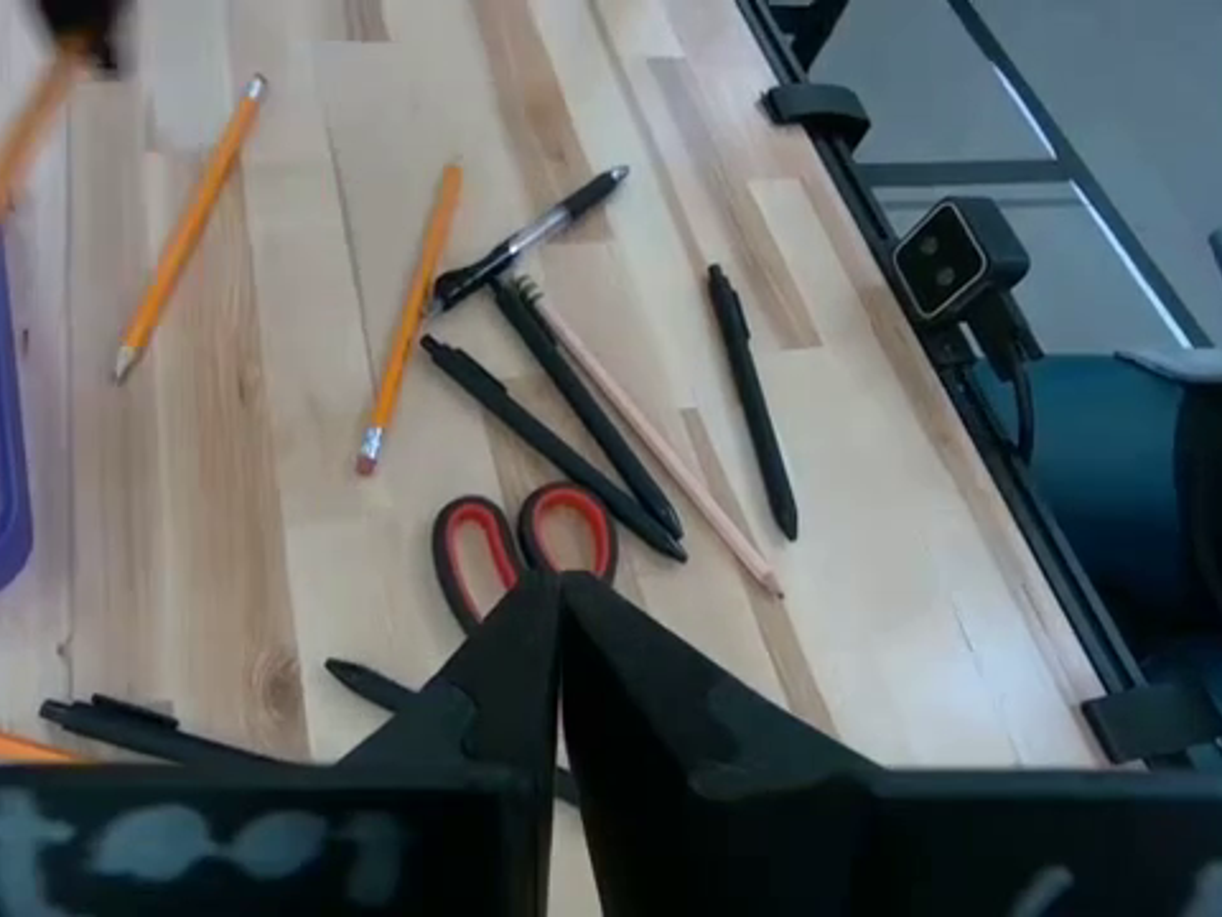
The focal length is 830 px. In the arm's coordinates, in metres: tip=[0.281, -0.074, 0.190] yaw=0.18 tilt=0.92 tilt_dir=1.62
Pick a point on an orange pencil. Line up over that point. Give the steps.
Orange pencil: pixel (446, 202)
Where the gripper would land: (426, 832)
Gap right in the image ≈ -0.003 m
Gap up in the image ≈ 0.280 m
Image right, in the arm's axes = (cos(yaw), sin(yaw)) = (cos(0.18), sin(0.18)) = (0.984, 0.179)
Image up, in the arm's axes = (-sin(yaw), cos(yaw)) = (-0.179, 0.984)
Move = gap right × image right + gap up × image up = -0.003 × (0.984, 0.179) + 0.280 × (-0.179, 0.984) = (-0.053, 0.275) m
Goal = tip + move = (0.281, -0.074) + (-0.053, 0.275) = (0.228, 0.201) m
Length of the move = √((-0.053)² + 0.275²) = 0.280 m
Lined up before moving (within 0.02 m)? 0.280 ≥ 0.02, so no
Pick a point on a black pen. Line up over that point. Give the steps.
Black pen: pixel (451, 357)
Where the gripper would land: (426, 832)
Gap right in the image ≈ 0.002 m
Gap up in the image ≈ 0.186 m
Image right, in the arm's axes = (cos(yaw), sin(yaw)) = (cos(0.18), sin(0.18)) = (0.984, 0.179)
Image up, in the arm's axes = (-sin(yaw), cos(yaw)) = (-0.179, 0.984)
Move = gap right × image right + gap up × image up = 0.002 × (0.984, 0.179) + 0.186 × (-0.179, 0.984) = (-0.031, 0.183) m
Goal = tip + move = (0.281, -0.074) + (-0.031, 0.183) = (0.250, 0.109) m
Length of the move = √((-0.031)² + 0.183²) = 0.186 m
Lined up before moving (within 0.02 m)? 0.186 ≥ 0.02, so no
